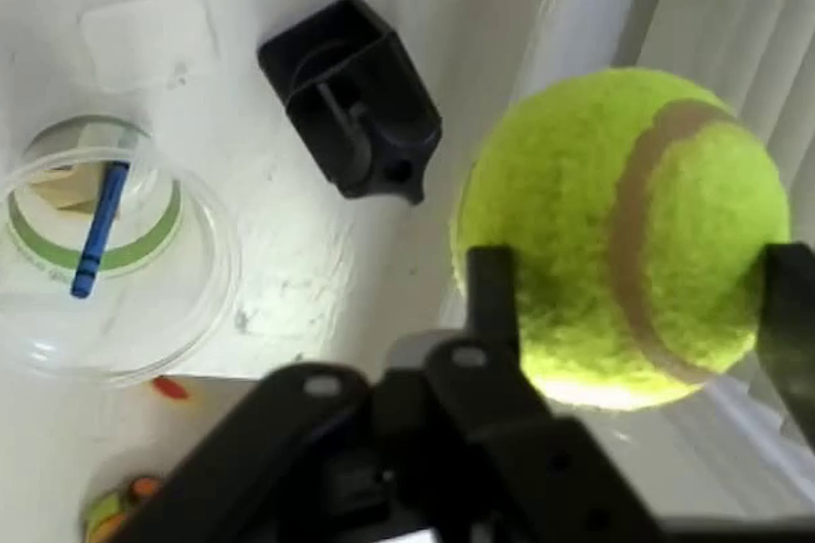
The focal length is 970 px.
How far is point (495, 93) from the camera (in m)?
0.50
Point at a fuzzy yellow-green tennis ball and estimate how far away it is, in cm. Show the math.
Location: (623, 185)
Endpoints: (534, 95), (720, 372)
Size in the image = sqrt((720 - 534)**2 + (372 - 95)**2) = 334 px
True size ~ 5.8 cm
Depth = focal length * true size / size in the image = 970 * 5.8 / 334 = 16.8 cm
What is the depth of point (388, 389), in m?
0.13
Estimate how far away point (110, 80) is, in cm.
42.2
